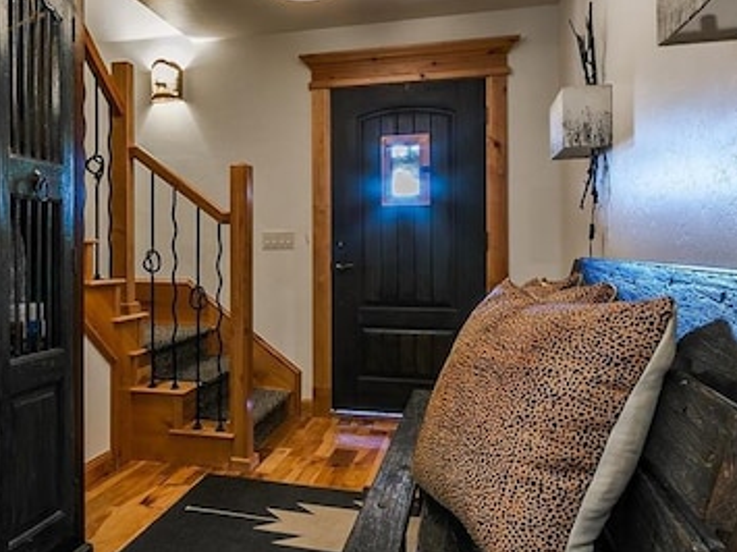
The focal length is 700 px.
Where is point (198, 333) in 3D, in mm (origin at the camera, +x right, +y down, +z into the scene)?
(-964, 320, 3850)

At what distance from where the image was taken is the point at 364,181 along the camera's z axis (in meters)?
4.46

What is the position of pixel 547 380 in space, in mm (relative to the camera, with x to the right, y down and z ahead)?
(292, 173, 1266)

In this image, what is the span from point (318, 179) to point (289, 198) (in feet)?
0.78

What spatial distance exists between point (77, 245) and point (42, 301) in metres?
0.23

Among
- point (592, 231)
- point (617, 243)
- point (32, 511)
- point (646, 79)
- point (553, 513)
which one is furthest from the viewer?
point (592, 231)

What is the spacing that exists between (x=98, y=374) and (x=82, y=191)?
1.22 meters

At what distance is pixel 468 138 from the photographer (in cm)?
438

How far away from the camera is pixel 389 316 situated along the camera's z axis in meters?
4.49

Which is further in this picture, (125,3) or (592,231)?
(125,3)

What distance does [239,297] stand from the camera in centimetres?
315

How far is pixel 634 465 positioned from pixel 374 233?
3290 millimetres

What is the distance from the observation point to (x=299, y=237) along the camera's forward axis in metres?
4.53

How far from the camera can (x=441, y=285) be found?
4438 millimetres

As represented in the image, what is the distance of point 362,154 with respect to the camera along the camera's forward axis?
445cm

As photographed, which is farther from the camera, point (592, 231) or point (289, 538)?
point (592, 231)

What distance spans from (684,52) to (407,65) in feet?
8.76

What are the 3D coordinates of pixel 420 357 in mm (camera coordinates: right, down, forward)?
(293, 495, 4462)

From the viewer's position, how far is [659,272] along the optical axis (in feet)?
5.54

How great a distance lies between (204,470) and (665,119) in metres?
2.33

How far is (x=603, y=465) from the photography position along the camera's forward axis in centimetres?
123

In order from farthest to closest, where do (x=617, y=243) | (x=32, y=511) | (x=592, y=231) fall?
1. (x=592, y=231)
2. (x=617, y=243)
3. (x=32, y=511)

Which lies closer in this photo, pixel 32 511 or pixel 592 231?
pixel 32 511
